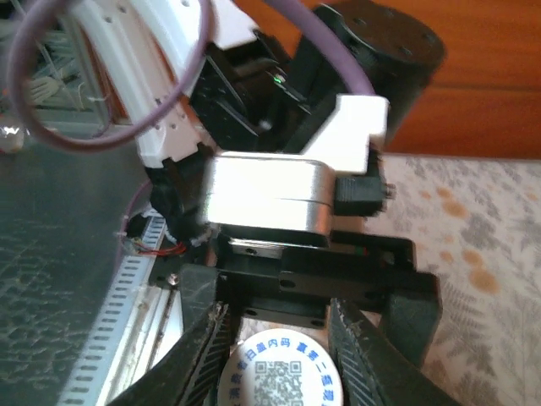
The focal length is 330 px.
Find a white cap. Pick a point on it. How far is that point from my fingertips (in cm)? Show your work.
Where the fingertips would meet: at (278, 316), depth ≈ 9.6 cm
White cap: at (279, 368), depth ≈ 7.9 cm
Ahead = object depth − fingertip depth = 7.9 − 9.6 = -1.7 cm
Right of the fingertips ≈ 0.0 cm
Down from the fingertips ≈ 0.7 cm
Straight-line distance = √(ahead² + right² + down²) = √((-1.7)² + 0.0² + 0.7²) = 1.8 cm
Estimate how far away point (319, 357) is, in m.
0.081
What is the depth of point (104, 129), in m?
0.706
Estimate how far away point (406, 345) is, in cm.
12.9
